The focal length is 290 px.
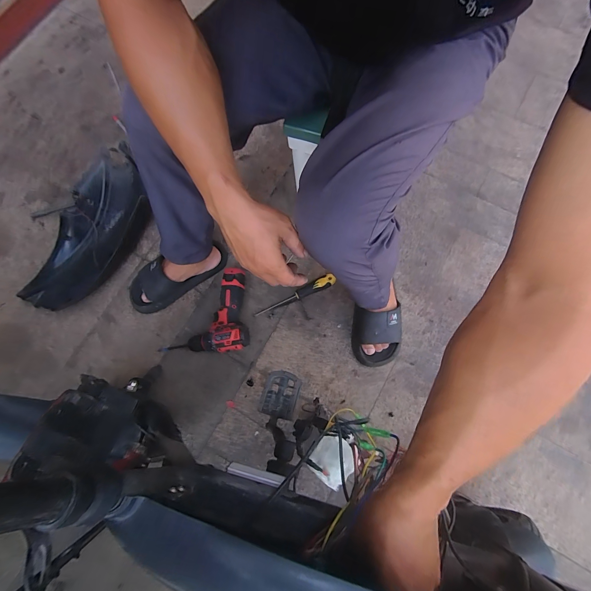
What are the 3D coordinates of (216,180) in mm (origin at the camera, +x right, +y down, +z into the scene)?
(-85, -124, 312)

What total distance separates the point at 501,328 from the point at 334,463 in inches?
13.98

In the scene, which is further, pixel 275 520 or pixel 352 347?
pixel 352 347

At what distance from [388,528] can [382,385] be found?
18.04 inches

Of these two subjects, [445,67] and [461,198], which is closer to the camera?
[445,67]

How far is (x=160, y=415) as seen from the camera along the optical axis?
1.587ft

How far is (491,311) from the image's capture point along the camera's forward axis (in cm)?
22.1

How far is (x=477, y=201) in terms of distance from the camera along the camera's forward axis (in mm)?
791

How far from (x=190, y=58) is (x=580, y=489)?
105.6 centimetres

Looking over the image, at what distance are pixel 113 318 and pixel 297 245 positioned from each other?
587 mm

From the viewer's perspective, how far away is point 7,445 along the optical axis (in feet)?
1.297

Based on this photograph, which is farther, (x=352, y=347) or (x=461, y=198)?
(x=461, y=198)

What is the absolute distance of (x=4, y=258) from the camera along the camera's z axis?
75.6cm

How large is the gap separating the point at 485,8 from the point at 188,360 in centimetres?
73.5

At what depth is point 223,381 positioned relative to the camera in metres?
0.701

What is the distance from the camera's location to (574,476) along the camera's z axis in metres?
0.652

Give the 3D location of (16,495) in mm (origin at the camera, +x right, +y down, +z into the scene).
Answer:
(-185, 133, 192)

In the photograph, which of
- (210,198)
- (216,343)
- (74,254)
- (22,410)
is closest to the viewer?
(210,198)

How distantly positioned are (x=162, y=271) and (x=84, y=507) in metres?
0.537

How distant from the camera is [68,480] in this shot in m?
0.221

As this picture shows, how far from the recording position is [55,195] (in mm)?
798

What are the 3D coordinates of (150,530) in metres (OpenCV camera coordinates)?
(-0.130, 0.210, 0.258)

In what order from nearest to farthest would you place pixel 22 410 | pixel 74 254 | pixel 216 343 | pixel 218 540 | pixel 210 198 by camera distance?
pixel 218 540 < pixel 210 198 < pixel 22 410 < pixel 216 343 < pixel 74 254
